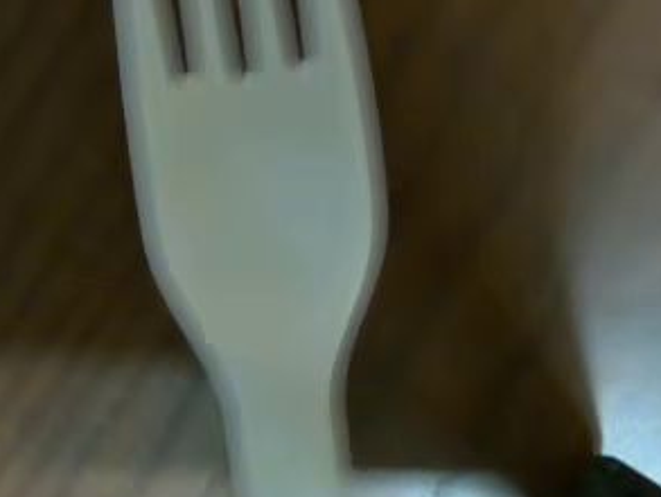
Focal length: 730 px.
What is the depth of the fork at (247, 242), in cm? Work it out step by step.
True size ≈ 2.8 cm
Opposite edges: (148, 255), (385, 225)
Size in pixels = √((385 - 148)² + (255 - 225)²) = 239 px
Depth = focal length × true size / size in pixels = 730 × 2.8 / 239 = 8.6 cm
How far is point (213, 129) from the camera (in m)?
0.082
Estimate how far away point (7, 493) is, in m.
0.098
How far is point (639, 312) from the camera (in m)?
0.087
